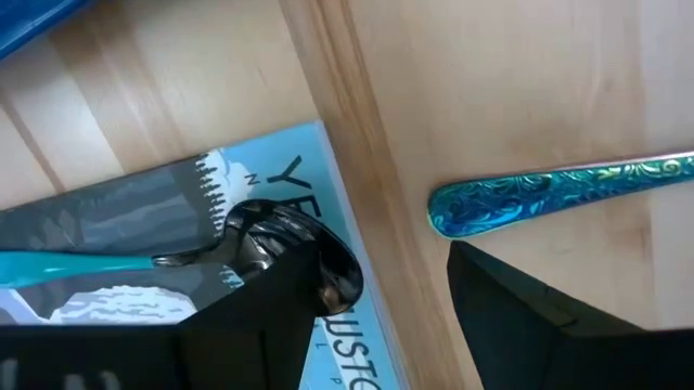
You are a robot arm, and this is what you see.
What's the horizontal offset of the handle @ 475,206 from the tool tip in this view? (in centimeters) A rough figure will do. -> 3 cm to the right
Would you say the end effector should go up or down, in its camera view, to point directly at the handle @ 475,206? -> up
